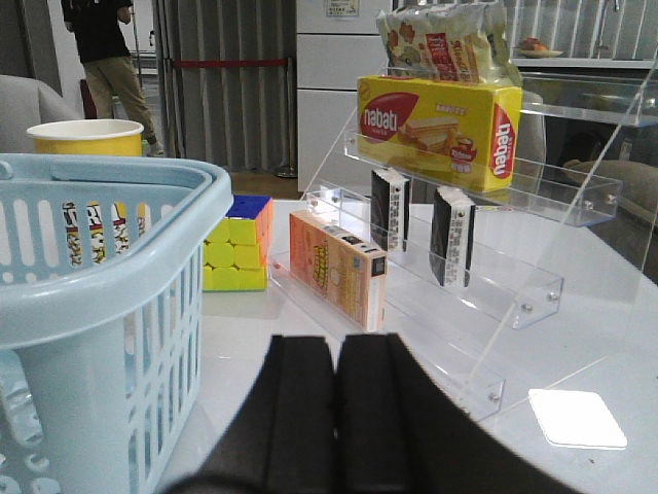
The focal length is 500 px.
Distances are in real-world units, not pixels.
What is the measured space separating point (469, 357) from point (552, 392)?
0.074 metres

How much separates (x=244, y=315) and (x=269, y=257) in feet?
0.300

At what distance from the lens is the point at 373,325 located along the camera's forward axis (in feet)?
1.631

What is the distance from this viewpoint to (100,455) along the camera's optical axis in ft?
0.795

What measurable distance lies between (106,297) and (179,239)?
5.5 centimetres

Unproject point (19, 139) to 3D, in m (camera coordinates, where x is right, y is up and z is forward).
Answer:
(-0.965, 0.301, 1.607)

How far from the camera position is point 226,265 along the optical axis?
0.571m

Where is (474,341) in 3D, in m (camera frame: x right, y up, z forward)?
(0.146, -0.104, 0.498)

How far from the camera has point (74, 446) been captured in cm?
23.2

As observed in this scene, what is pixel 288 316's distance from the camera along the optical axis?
537 millimetres

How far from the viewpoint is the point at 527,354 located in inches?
18.87

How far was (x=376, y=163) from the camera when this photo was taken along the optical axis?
57.4 centimetres

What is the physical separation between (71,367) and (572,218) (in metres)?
0.344

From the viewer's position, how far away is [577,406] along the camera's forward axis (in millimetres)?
412

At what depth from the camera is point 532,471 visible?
0.233ft

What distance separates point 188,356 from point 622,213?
366mm

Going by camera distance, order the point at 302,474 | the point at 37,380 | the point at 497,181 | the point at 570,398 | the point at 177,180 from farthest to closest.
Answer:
the point at 497,181, the point at 570,398, the point at 177,180, the point at 37,380, the point at 302,474

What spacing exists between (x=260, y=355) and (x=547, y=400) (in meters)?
0.249

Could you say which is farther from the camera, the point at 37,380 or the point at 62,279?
the point at 37,380

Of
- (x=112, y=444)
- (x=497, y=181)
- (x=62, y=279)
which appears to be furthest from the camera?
(x=497, y=181)

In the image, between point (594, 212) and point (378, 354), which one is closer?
point (378, 354)

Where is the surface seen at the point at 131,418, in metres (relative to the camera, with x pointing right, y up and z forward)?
(-0.100, -0.094, 0.262)

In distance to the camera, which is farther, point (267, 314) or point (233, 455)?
point (267, 314)
